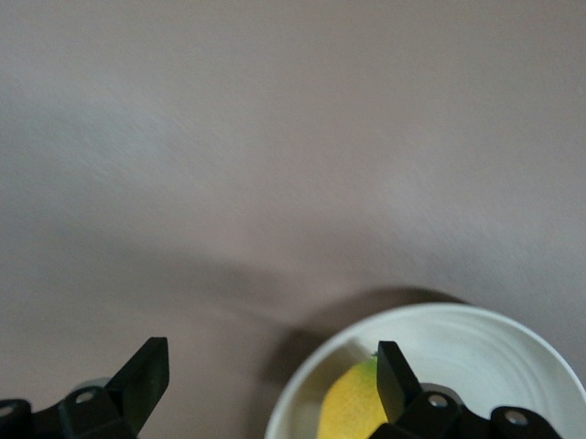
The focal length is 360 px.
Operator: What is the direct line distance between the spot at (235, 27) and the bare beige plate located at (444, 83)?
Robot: I can't find the bare beige plate in this picture.
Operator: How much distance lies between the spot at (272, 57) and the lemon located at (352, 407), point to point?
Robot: 20 centimeters.
